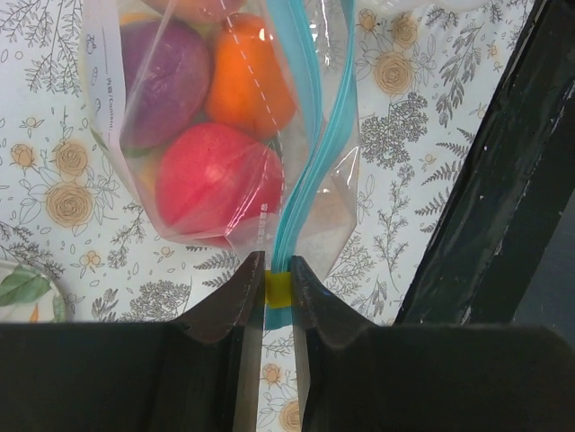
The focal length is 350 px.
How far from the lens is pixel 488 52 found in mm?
355

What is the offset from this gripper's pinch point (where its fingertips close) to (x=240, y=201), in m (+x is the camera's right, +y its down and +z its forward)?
(-0.018, -0.027, 0.025)

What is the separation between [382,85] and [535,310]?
0.304 meters

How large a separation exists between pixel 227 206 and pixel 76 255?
0.708 ft

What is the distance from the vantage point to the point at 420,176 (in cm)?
35.7

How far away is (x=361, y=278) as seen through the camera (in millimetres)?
357

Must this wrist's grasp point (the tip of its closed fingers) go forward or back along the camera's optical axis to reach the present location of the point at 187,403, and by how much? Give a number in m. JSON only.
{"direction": "back", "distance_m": 0.109}

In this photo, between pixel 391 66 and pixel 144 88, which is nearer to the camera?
pixel 144 88

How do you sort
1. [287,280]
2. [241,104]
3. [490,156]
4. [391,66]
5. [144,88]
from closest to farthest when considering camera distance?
[287,280] < [144,88] < [241,104] < [391,66] < [490,156]

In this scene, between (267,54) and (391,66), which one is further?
(391,66)

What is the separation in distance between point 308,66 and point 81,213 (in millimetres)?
268

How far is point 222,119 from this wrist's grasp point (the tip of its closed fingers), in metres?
0.088

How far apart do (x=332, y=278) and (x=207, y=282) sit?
0.123 metres

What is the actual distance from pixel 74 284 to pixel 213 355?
33.1 centimetres

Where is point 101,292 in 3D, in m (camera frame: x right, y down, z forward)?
(-0.164, 0.068, 0.322)

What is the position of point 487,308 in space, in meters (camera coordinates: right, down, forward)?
(0.227, 0.097, 0.382)

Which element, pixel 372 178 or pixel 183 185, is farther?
pixel 372 178

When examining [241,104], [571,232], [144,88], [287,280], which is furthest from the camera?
[571,232]

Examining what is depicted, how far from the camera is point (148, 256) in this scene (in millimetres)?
325

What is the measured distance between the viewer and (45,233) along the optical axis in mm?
310

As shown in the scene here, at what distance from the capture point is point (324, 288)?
0.103 metres

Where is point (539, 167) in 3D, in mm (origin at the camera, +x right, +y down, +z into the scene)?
(279, -55, 375)

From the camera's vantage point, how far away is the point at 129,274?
0.324 m

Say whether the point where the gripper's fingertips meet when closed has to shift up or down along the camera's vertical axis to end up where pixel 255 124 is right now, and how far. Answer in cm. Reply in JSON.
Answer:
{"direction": "up", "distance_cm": 6.9}

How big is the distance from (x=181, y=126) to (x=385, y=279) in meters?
0.264

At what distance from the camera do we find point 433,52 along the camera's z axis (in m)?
0.346

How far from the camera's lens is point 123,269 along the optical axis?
323mm
